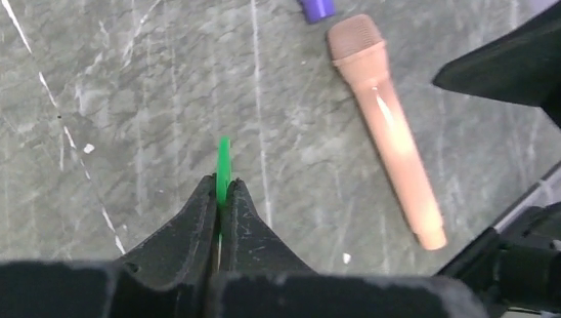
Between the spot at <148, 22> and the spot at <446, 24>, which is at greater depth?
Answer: the spot at <446, 24>
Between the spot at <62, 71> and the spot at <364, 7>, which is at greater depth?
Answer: the spot at <364, 7>
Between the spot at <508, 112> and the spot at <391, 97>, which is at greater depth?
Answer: the spot at <508, 112>
